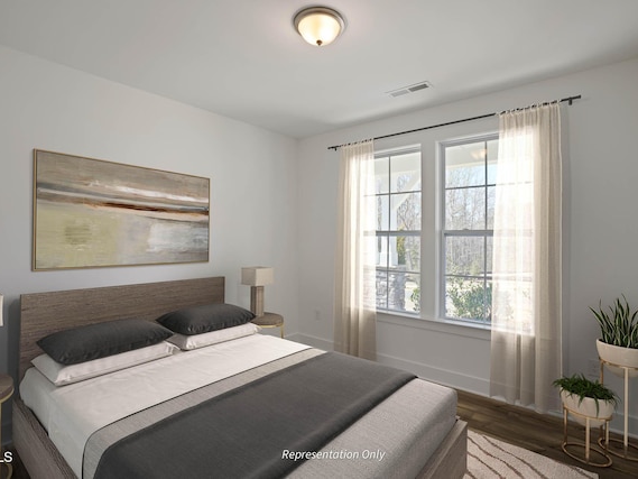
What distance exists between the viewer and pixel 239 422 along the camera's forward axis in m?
1.61

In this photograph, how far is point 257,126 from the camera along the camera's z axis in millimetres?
4114

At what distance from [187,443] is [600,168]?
3209 mm

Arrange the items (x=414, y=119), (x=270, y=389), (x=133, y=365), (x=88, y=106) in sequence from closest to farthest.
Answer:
(x=270, y=389)
(x=133, y=365)
(x=88, y=106)
(x=414, y=119)

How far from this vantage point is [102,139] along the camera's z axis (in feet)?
9.55

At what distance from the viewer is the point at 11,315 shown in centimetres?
252

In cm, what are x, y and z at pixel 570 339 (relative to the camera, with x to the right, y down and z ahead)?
(200, 79, 269)

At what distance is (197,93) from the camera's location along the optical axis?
126 inches

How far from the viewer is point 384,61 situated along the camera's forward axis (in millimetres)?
2549

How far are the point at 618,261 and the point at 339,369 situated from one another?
87.2 inches

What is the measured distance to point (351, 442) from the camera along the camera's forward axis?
4.93 feet

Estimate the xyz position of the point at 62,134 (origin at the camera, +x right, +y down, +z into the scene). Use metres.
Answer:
(-1.92, -0.79, 2.71)

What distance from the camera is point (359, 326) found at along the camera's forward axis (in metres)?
3.84

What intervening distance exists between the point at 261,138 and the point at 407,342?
285cm

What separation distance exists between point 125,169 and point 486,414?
11.9 feet

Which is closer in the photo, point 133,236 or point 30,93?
point 30,93

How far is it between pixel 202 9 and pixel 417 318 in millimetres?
3113

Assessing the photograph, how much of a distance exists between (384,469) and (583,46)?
285 cm

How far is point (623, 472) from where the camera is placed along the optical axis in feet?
6.76

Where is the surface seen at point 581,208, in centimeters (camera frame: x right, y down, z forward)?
(206, -25, 265)

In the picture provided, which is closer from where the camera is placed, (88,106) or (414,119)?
(88,106)

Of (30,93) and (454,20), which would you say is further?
(30,93)

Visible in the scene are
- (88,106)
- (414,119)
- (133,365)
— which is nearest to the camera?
(133,365)
